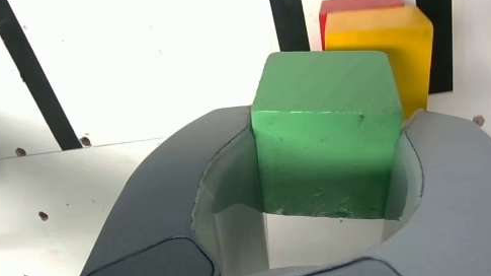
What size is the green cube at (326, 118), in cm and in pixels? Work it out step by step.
Real size ≈ 4.9 cm
Opposite edges: (326, 52), (326, 215)
Apparent size = 215 - 52 = 163 px
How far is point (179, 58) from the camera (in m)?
0.257
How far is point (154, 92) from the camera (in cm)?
27.3
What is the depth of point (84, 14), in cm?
25.4
